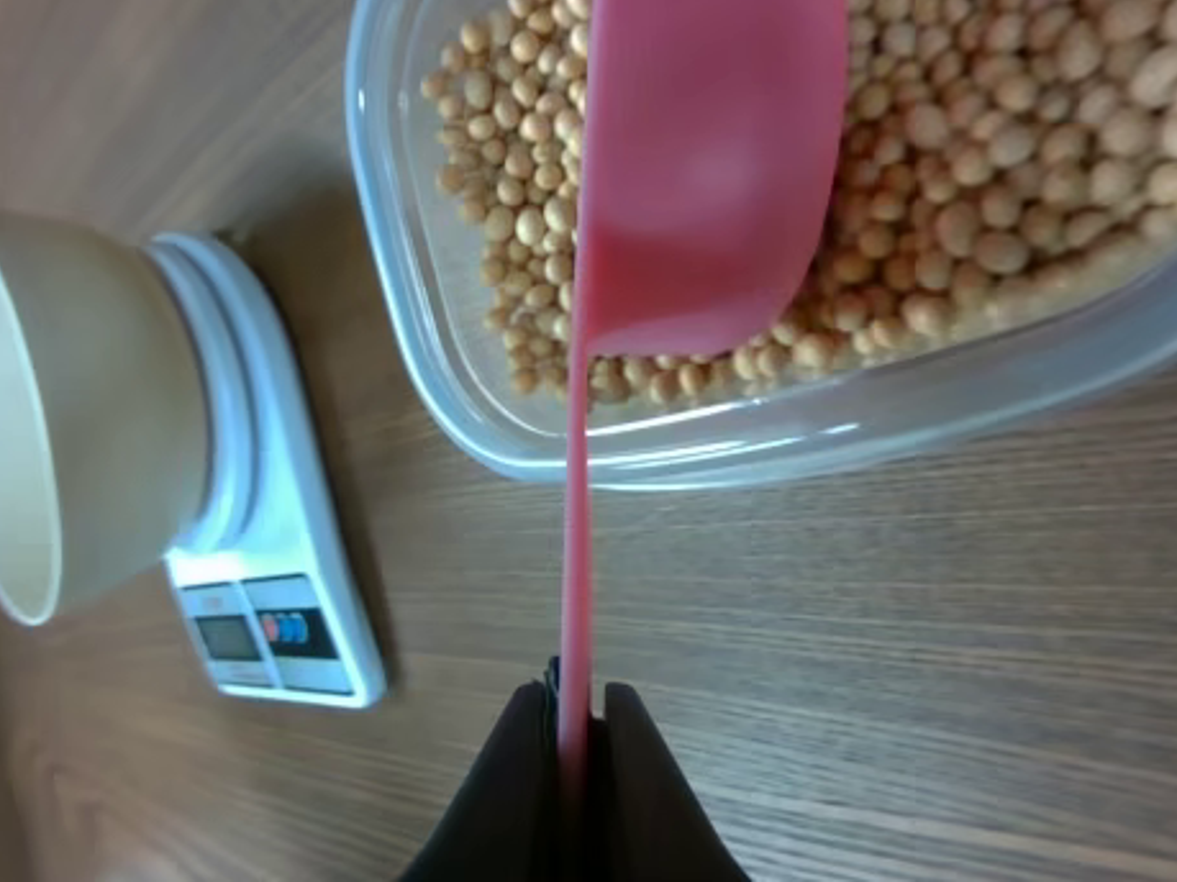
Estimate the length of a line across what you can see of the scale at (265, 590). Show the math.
Actual span ≈ 21.1 cm
Opposite edges: (164, 234), (298, 700)
Span in pixels = √((298 − 164)² + (700 − 234)²) = 485 px
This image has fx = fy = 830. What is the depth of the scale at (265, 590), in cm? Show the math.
Distance from the camera = focal length × actual span ÷ span in pixels = 830 × 21.1 ÷ 485 = 36.1 cm
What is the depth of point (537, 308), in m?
0.18
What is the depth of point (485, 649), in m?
0.30
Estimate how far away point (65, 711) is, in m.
0.72
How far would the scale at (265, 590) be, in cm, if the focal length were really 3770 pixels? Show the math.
Distance from the camera = focal length × actual span ÷ span in pixels = 3770 × 21.1 ÷ 485 = 164.0 cm
